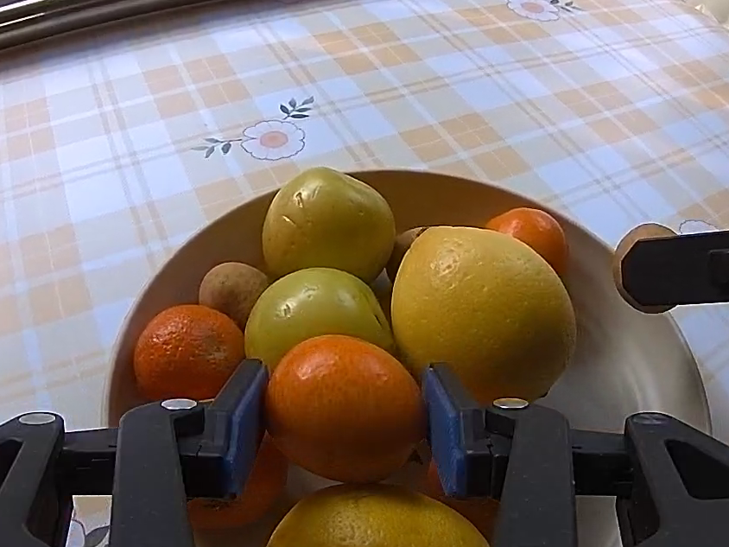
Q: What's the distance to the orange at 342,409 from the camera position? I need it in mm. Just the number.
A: 127
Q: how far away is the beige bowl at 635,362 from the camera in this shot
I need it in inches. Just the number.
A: 8.5
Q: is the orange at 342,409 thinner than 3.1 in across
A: yep
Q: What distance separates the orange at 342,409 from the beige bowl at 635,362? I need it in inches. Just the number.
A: 5.5
